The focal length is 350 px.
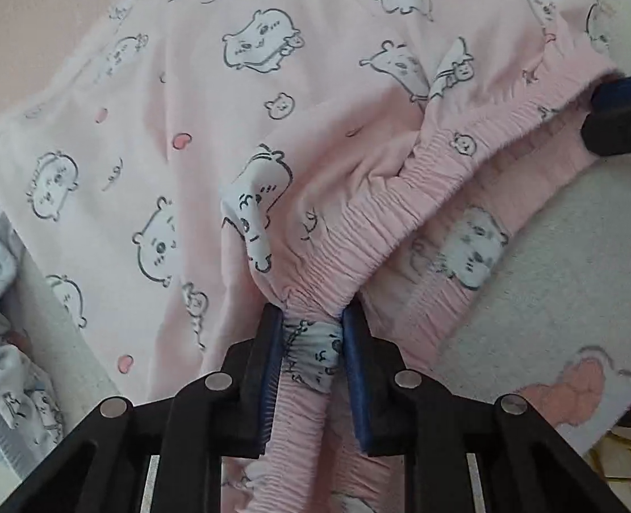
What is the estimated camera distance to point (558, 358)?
0.415ft

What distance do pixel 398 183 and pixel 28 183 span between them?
0.776 feet

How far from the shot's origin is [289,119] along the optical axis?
0.15m

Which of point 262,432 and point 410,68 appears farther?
point 410,68

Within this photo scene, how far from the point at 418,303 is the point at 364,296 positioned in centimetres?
2.3

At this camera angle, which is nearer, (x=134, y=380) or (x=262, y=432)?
(x=262, y=432)

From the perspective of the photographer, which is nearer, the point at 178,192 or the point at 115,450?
the point at 115,450

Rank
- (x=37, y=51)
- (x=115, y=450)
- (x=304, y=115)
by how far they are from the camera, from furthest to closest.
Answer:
1. (x=37, y=51)
2. (x=304, y=115)
3. (x=115, y=450)

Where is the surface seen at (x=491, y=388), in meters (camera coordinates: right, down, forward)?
(0.076, 0.059, 0.131)

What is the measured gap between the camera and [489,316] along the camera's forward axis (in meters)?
0.14

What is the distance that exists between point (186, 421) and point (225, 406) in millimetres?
12

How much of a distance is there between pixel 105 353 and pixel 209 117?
138mm

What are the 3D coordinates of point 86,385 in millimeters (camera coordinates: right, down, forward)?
(-133, 80, 164)

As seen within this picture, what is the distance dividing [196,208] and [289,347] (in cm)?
7.4

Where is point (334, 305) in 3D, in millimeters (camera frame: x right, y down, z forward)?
(7, 17, 123)

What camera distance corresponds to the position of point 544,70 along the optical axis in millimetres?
124

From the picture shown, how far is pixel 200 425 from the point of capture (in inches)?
2.72

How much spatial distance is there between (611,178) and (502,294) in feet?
0.30

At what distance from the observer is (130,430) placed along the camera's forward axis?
6.8 cm

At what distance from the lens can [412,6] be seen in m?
0.14

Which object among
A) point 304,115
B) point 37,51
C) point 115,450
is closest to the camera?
point 115,450

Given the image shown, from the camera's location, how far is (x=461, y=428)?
0.07 m

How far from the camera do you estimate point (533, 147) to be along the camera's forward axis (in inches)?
5.24
